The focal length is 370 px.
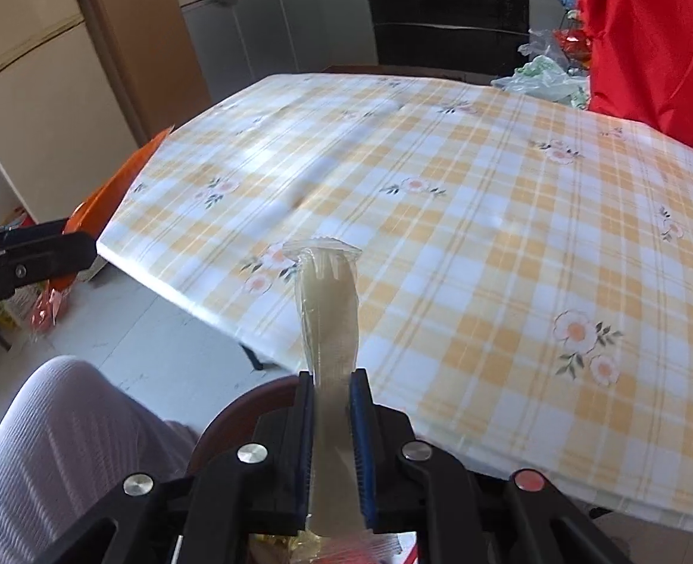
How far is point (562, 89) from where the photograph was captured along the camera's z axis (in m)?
0.91

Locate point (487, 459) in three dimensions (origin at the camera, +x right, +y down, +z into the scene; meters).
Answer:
(0.090, 0.110, 0.198)

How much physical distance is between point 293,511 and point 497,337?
22.2 cm

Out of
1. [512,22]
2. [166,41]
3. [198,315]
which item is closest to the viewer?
[198,315]

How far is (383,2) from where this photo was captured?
63.10 inches

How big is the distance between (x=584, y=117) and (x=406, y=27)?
166.8cm

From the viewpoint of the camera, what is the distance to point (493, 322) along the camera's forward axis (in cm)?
25.9

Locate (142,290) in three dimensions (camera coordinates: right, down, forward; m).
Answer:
(-0.660, 0.023, 1.061)

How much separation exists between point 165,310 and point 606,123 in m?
1.16

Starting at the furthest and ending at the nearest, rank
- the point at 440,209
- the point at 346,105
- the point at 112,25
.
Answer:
the point at 112,25 > the point at 346,105 > the point at 440,209

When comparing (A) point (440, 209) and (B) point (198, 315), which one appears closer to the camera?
(B) point (198, 315)

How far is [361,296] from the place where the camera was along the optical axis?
293 mm

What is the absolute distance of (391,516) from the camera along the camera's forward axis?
6.5cm

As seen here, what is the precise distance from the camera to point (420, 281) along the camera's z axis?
29.5 centimetres

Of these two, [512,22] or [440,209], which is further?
[512,22]

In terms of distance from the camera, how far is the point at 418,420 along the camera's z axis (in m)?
0.22

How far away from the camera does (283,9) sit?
5.004ft

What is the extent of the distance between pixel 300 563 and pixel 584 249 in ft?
1.09

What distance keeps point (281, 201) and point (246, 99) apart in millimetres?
432

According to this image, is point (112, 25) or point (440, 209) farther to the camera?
point (112, 25)

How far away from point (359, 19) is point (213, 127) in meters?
1.72

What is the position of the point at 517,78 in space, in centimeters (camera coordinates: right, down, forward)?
(58.4, -68.7, 100.7)

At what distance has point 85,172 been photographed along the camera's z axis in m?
0.98
